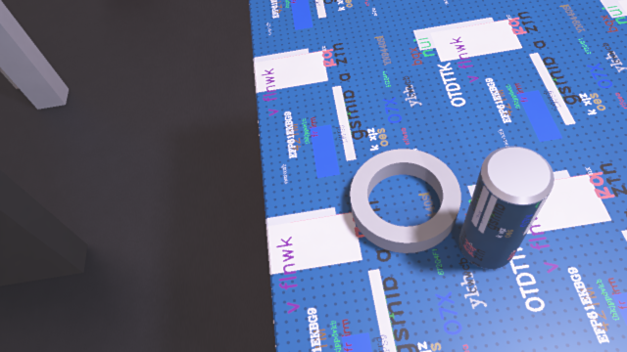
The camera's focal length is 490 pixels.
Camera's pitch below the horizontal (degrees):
57
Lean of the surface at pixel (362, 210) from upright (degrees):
90
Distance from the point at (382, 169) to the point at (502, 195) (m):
0.17
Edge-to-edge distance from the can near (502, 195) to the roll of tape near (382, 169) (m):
0.01
